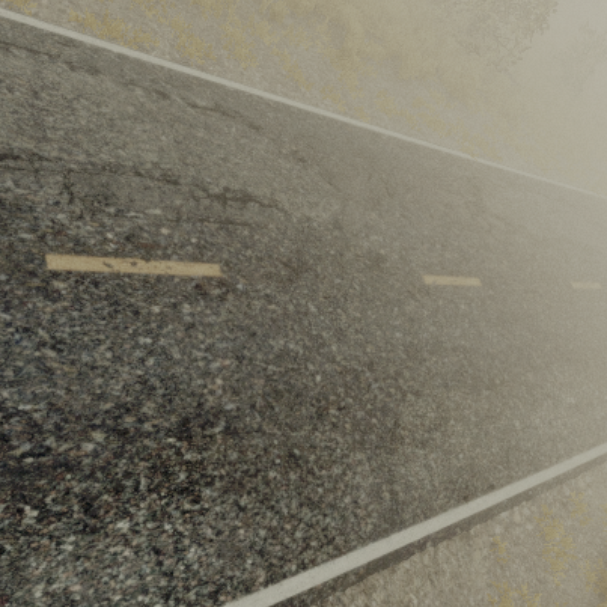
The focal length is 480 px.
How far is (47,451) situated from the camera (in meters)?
3.77

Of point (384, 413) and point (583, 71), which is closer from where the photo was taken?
point (384, 413)

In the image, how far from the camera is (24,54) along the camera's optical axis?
5.85 meters

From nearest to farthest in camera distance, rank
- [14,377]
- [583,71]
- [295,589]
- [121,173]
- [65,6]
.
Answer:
[14,377] → [295,589] → [121,173] → [65,6] → [583,71]

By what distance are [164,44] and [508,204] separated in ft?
28.6

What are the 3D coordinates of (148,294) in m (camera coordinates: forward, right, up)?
(5.13, -1.70, 0.08)

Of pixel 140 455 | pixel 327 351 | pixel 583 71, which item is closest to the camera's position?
pixel 140 455

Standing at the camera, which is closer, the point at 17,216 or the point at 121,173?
the point at 17,216

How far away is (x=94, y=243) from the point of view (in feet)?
16.5

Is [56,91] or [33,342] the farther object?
[56,91]

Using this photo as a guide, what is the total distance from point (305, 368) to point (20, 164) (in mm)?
3883

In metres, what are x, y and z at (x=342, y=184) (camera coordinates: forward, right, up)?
(8.60, 0.61, 1.95)

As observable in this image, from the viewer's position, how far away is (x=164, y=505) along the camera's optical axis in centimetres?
417

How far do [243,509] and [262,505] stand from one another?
0.24 meters

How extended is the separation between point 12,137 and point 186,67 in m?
3.45

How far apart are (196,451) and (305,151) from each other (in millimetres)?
5613

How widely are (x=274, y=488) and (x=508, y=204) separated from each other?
10.2 m

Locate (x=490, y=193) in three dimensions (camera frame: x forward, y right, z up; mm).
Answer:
(12342, 4322, 2486)

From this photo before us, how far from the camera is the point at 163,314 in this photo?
16.8 feet

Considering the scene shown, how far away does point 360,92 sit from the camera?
11093mm

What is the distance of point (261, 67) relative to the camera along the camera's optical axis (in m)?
9.36

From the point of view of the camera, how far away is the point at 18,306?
13.8 feet

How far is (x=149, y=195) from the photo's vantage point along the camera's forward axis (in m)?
5.85
